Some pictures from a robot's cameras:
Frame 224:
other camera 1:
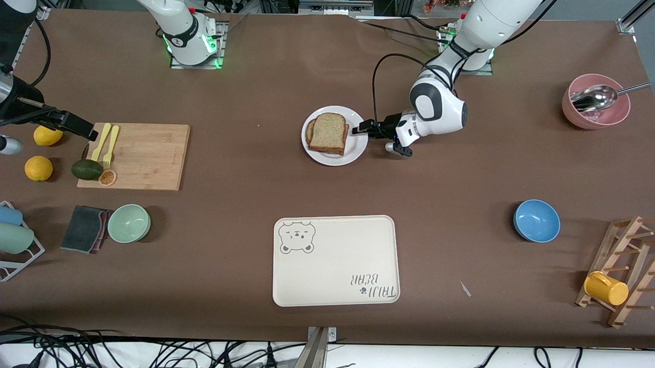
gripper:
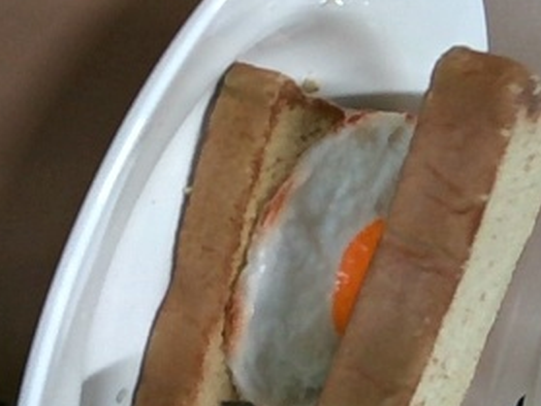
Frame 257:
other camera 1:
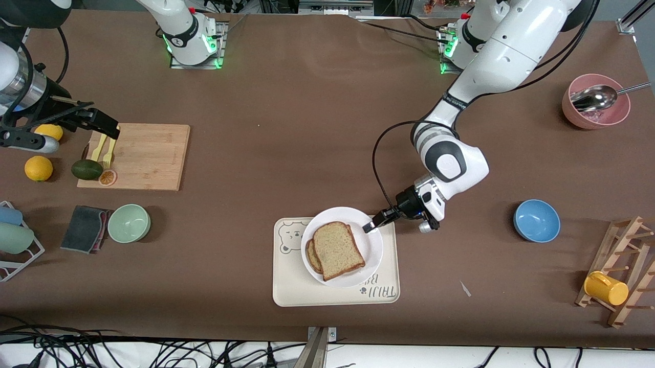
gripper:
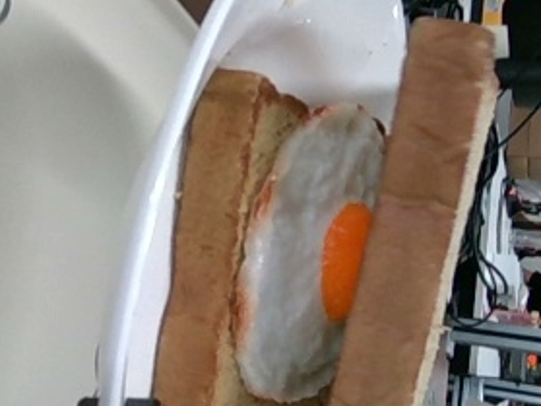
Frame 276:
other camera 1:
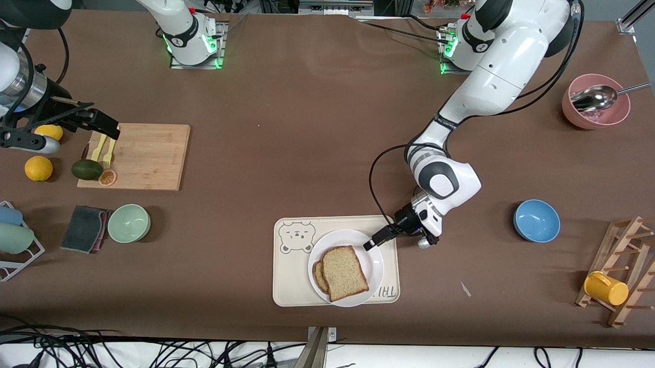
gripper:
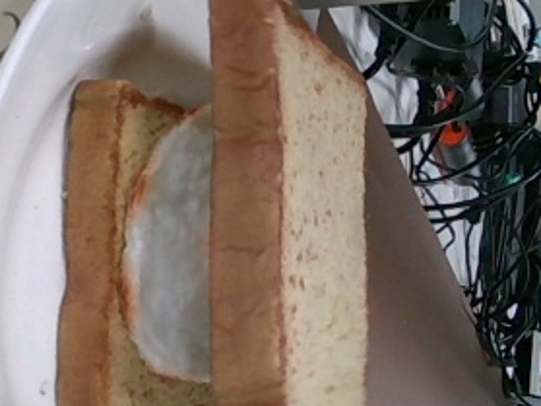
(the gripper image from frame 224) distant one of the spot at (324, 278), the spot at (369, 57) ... the spot at (369, 57)
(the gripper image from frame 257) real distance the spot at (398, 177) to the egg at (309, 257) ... 3.0 cm
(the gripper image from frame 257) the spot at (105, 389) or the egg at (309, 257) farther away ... the egg at (309, 257)
